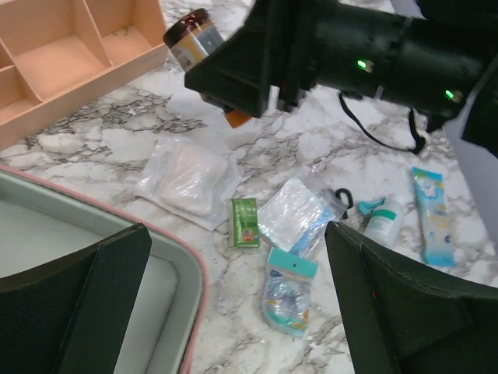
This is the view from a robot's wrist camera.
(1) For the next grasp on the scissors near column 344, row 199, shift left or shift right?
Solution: right
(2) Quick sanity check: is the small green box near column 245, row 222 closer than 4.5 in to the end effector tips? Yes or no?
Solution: no
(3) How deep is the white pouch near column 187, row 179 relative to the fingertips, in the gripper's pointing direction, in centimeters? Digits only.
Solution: 14.5
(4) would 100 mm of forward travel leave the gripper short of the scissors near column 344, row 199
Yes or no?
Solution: yes
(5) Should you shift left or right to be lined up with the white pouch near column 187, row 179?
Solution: left
